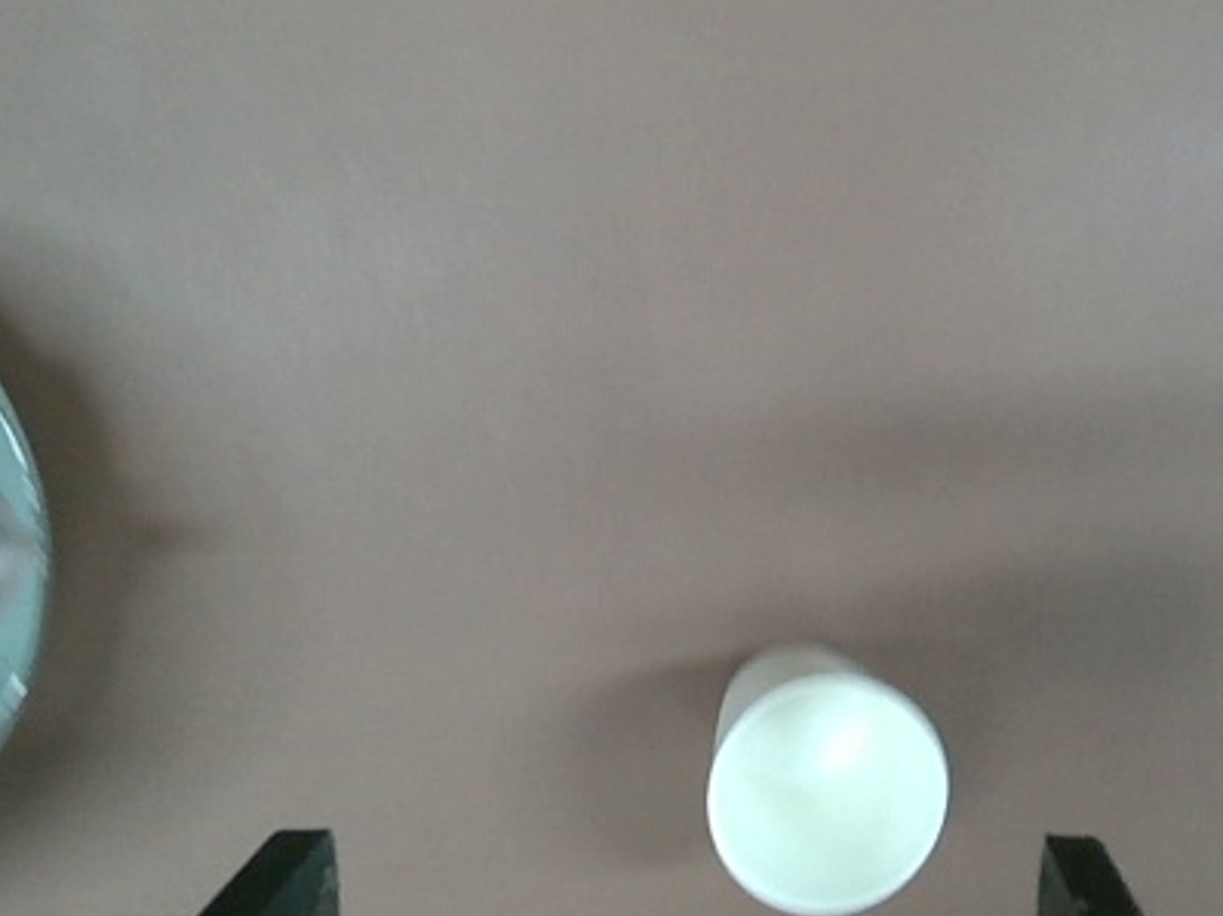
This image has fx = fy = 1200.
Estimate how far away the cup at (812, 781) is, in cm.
39.0
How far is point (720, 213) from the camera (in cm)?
43.9
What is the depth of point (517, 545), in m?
0.441
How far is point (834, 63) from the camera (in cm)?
44.0
